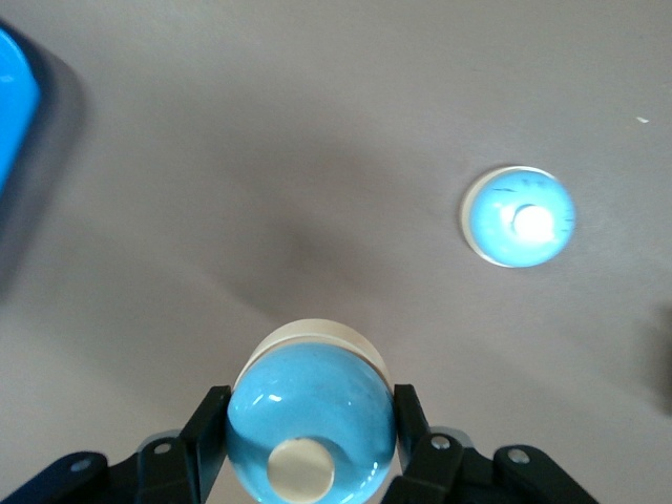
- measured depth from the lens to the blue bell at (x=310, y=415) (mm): 121
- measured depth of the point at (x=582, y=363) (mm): 276
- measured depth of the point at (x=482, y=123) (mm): 257
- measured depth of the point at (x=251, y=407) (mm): 125
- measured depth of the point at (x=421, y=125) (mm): 262
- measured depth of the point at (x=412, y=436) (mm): 119
